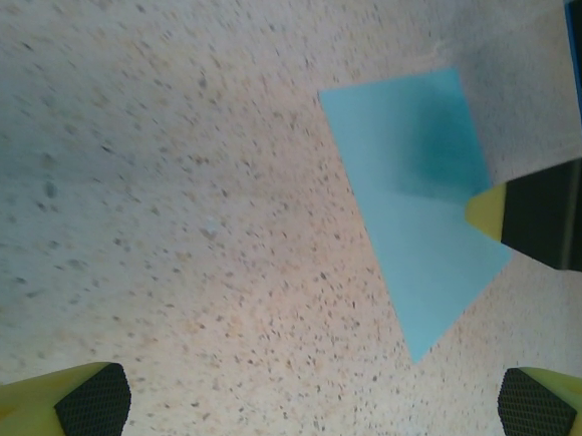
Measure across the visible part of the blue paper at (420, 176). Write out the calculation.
Real size ≈ 18.7 cm
Edge pixels: (387, 81), (466, 305)
Size in pixels = √((466 - 387)² + (305 - 81)²) = 238 px
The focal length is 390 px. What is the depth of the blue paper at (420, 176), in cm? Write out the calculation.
Distance = focal length × real size / size in pixels = 390 × 18.7 / 238 = 30.6 cm
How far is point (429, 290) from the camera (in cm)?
28.8
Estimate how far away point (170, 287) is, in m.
0.17
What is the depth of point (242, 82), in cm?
20.2
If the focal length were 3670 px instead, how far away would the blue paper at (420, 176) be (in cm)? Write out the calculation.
Distance = focal length × real size / size in pixels = 3670 × 18.7 / 238 = 288.4 cm
